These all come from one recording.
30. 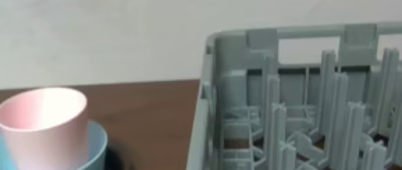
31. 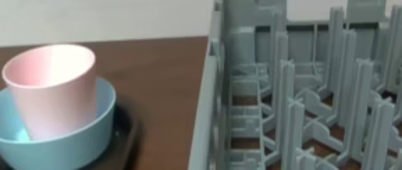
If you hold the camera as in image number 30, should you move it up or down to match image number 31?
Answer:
down
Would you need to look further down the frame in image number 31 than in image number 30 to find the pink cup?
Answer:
no
